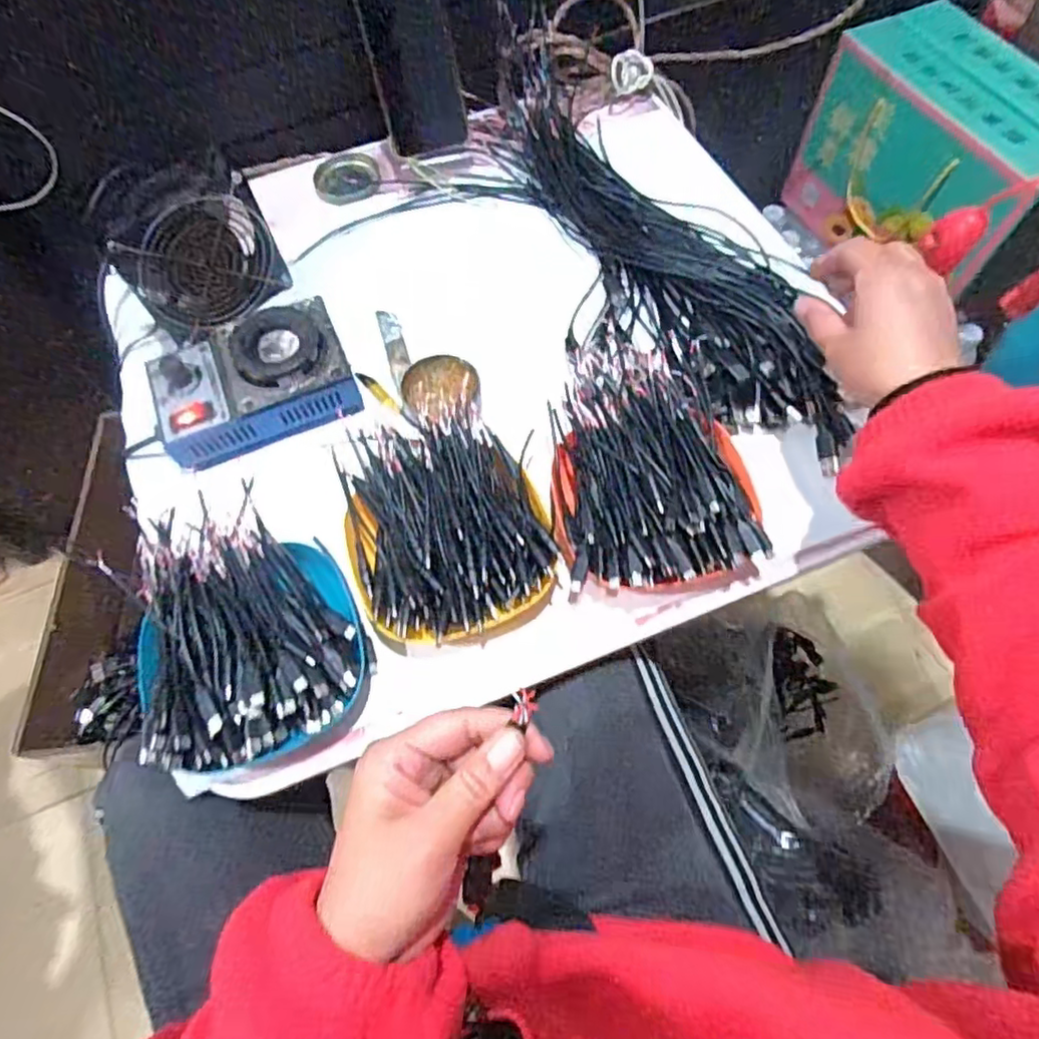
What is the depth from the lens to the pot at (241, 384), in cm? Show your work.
Edges: (156, 418), (342, 348)
True span parallel to the image plane ≈ 15.9 cm
Span in the image = √((342 − 156)² + (418 − 348)²) = 199 px
Focal length ≈ 640 px
Distance from the camera = focal length × true span ÷ span in the image = 640 × 15.9 ÷ 199 = 51.1 cm
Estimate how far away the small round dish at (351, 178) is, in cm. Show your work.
Edges: (313, 178), (382, 178)
True span parallel to the image plane ≈ 7.1 cm
Span in the image = 382 − 313 = 69 px
Distance from the camera = focal length × true span ÷ span in the image = 640 × 7.1 ÷ 69 = 65.9 cm
